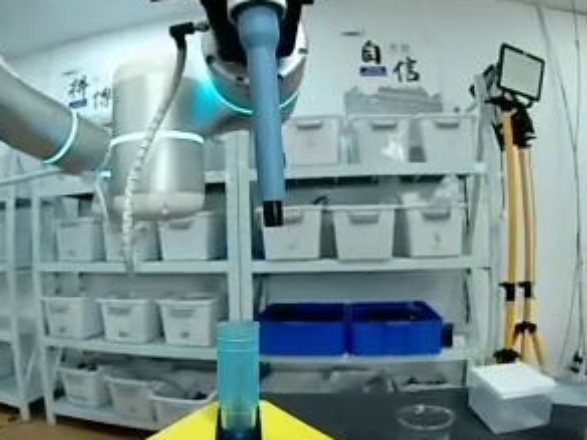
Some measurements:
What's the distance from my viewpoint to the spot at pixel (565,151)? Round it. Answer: Depth: 8 ft.
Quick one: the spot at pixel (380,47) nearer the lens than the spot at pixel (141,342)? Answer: Nope.
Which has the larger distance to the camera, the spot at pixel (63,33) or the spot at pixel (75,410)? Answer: The more distant is the spot at pixel (63,33).
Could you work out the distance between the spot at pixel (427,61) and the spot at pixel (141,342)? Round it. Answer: Best guess: 8 ft.
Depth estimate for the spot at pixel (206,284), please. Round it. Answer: Depth: 8 ft.
